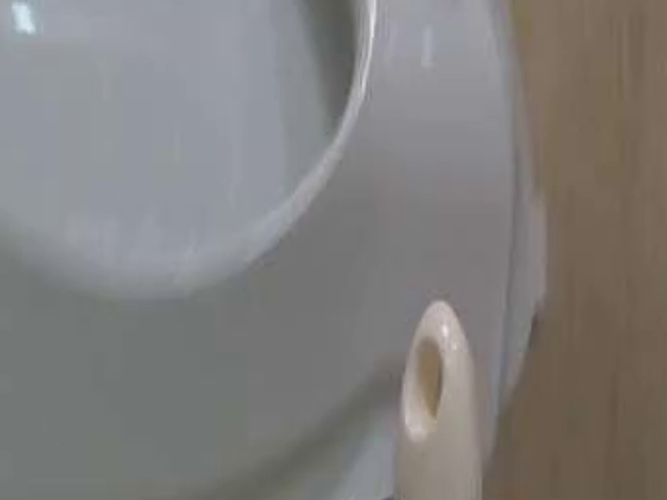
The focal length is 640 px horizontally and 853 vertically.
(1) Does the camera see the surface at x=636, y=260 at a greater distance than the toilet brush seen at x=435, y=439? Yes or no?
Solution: Yes.
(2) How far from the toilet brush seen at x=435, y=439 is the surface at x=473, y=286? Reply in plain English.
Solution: The distance is about 0.120 m.
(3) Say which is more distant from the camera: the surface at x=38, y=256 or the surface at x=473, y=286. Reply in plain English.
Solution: I'd go with the surface at x=473, y=286.
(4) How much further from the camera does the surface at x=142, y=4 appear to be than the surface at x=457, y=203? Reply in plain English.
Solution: Roughly 0.050 m farther from the camera.
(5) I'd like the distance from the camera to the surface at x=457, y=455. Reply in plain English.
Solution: 0.170 m.
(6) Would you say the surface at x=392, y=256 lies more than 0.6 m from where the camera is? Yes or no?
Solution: No.
